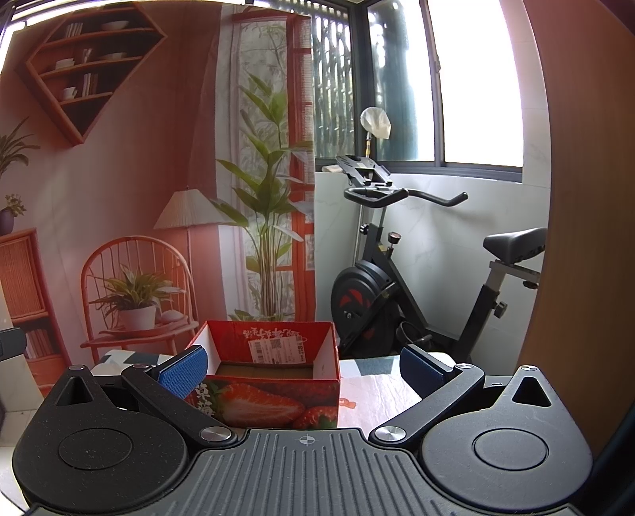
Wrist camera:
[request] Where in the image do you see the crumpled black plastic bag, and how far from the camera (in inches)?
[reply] I'd need a view that shows the crumpled black plastic bag, and this one doesn't.
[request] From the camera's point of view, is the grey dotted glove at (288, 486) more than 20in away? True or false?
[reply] I'd need a view that shows the grey dotted glove, and this one doesn't.
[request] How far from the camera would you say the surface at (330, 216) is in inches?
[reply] 62.3in.
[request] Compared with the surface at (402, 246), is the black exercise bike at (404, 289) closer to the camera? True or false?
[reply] true
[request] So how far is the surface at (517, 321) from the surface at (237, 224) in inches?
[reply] approx 45.0in
